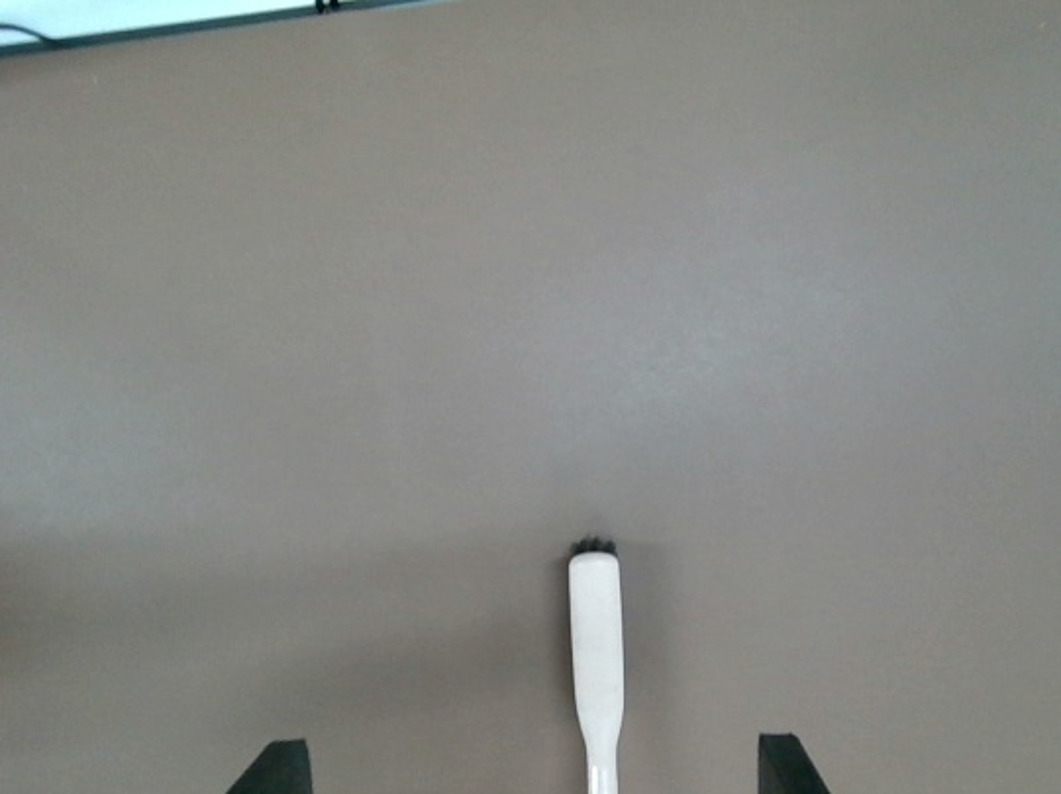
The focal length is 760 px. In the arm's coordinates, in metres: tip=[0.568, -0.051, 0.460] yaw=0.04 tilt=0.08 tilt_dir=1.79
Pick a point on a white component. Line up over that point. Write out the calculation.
White component: at (595, 569)
Where the gripper would land: (575, 523)
Error right in the image ~ 0.016 m
Error up in the image ~ -0.031 m
Image right, in the arm's axes = (cos(yaw), sin(yaw)) = (cos(0.04), sin(0.04)) = (0.999, 0.040)
Image up, in the arm's axes = (-sin(yaw), cos(yaw)) = (-0.040, 0.999)
Move = error right * image right + error up * image up = 0.016 * (0.999, 0.040) + (-0.031) * (-0.040, 0.999) = (0.017, -0.030) m
New position = tip + move = (0.568, -0.051) + (0.017, -0.030) = (0.585, -0.081) m
Distance to move = sqrt(0.017**2 + (-0.030)**2) = 0.034 m
Lined up before moving (within 0.02 m)? 0.034 >= 0.02, so no
